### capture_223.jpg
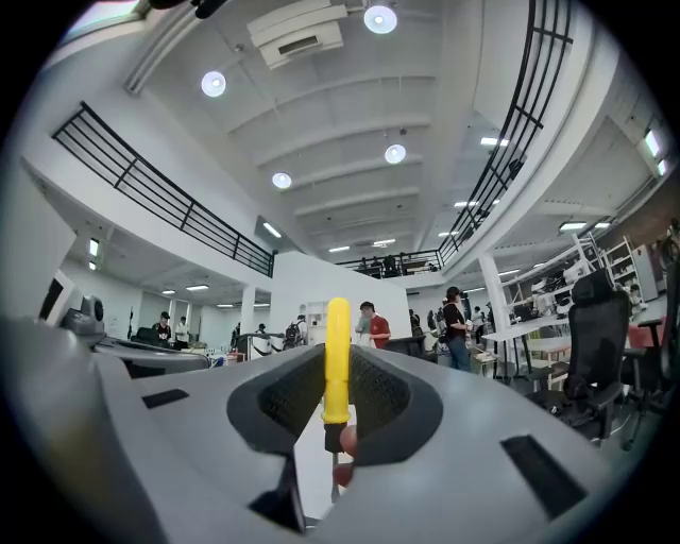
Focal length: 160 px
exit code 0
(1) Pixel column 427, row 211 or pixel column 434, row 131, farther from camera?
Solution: Pixel column 427, row 211
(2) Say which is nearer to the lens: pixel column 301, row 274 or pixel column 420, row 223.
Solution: Pixel column 301, row 274
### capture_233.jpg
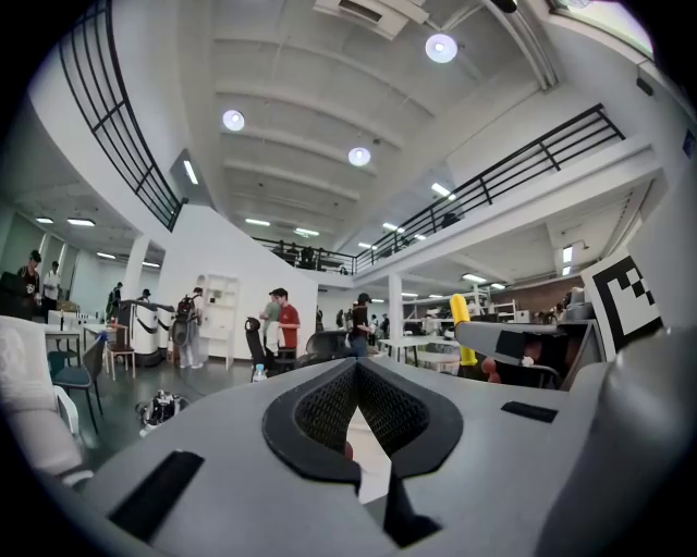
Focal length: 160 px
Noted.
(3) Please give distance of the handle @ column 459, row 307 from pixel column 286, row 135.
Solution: About 5.83 meters
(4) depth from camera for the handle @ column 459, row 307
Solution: About 0.18 meters
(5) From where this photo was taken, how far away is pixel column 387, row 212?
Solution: About 6.68 meters
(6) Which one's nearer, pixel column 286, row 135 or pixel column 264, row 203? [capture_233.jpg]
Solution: Pixel column 286, row 135
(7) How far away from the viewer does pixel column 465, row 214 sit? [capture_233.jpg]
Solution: About 2.77 meters
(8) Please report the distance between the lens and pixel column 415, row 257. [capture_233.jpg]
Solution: About 3.59 meters
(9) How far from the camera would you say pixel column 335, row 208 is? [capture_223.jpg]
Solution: About 6.45 meters
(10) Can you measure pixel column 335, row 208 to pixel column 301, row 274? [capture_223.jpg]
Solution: About 3.37 meters
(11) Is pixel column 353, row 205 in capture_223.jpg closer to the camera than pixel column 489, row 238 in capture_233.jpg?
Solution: No
